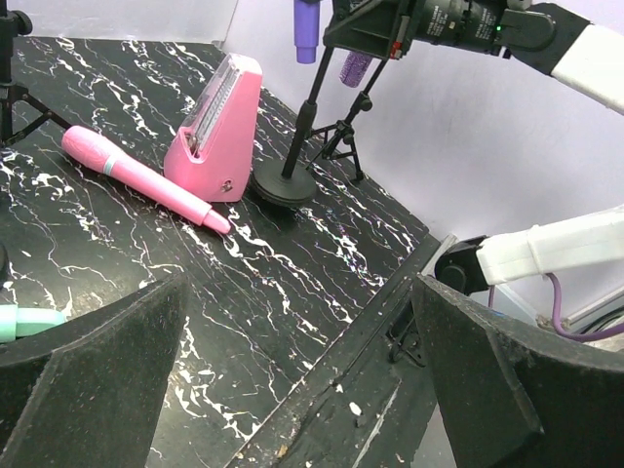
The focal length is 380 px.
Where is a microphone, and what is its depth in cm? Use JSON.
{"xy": [85, 145], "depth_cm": 47.2}
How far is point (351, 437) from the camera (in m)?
0.420
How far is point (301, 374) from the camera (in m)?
0.442
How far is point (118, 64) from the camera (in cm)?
69.6
